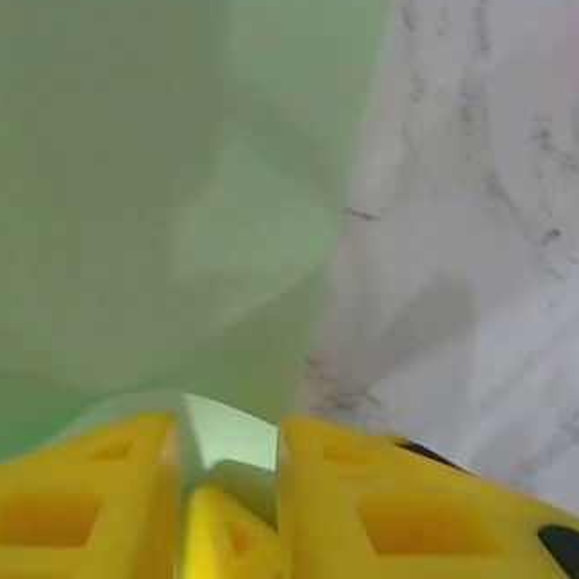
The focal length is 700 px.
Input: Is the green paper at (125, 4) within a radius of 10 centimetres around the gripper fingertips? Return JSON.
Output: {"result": true}
